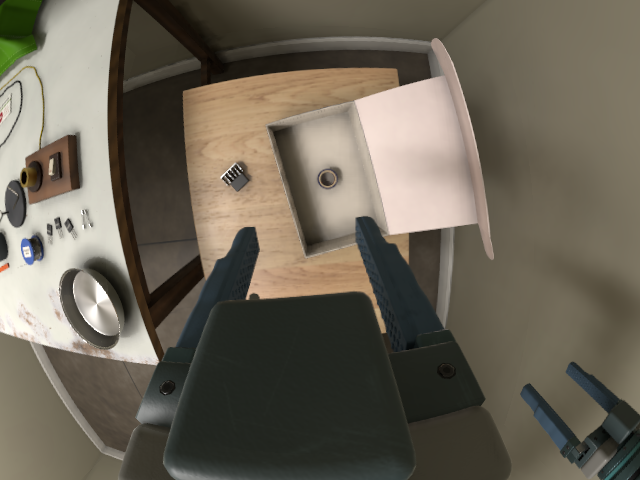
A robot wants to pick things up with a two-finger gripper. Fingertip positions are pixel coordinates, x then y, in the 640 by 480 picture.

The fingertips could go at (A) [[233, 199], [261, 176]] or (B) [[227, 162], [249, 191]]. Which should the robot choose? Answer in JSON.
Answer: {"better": "B", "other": "slips"}

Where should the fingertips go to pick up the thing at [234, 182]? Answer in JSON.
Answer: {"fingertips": [[223, 192], [250, 163]]}

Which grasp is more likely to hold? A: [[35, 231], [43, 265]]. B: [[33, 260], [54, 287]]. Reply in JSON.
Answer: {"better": "A", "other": "finger_hits_object"}

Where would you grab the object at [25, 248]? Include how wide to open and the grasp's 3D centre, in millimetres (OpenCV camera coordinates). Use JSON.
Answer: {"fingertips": [[30, 231], [40, 266]], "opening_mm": 72, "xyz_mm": [-560, 17, 325]}

